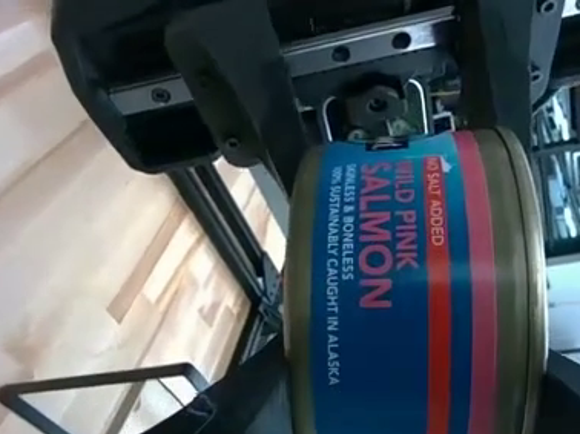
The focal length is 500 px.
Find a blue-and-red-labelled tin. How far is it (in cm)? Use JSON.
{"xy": [415, 282], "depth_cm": 8.7}
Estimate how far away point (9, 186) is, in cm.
42.2
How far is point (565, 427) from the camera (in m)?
0.077
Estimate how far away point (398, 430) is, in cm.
9.0
